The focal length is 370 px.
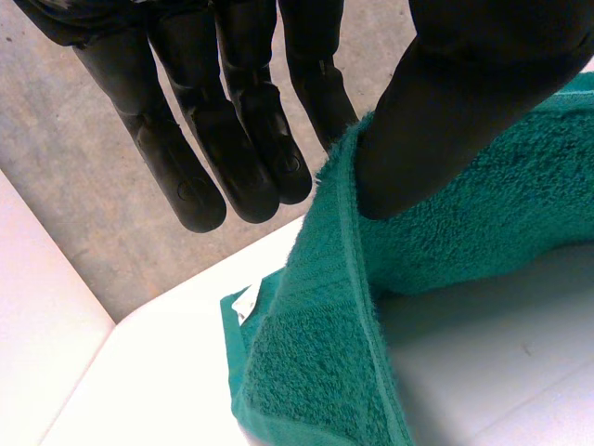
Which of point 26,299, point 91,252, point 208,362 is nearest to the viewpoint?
point 208,362

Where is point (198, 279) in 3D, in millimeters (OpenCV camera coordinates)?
(-177, 95, 649)

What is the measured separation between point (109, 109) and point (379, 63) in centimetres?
48.0

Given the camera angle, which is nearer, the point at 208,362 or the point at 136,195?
the point at 208,362

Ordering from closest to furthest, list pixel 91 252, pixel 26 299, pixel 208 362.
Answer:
pixel 208 362 < pixel 26 299 < pixel 91 252

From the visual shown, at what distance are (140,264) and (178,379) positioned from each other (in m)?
0.355

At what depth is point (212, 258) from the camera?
0.683 metres

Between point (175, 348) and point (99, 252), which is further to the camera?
point (99, 252)

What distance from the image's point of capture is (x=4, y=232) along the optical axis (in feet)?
1.720

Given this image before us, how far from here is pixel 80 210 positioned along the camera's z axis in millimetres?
624

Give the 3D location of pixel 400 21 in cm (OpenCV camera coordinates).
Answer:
(18.8, -37.4, 66.2)

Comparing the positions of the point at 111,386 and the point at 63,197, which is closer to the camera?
the point at 111,386

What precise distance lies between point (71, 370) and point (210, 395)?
0.304 metres

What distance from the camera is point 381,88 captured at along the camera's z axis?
0.680 meters

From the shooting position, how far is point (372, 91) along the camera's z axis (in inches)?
26.67

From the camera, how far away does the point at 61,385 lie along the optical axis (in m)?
0.464

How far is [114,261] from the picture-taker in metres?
0.652

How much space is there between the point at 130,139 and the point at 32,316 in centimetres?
30.7

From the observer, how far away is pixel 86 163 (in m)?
0.611

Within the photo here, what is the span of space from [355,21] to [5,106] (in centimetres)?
59.9

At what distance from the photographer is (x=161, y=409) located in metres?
0.326

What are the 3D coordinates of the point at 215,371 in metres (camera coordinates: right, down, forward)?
(-0.077, 0.135, 0.339)

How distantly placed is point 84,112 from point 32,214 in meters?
0.193
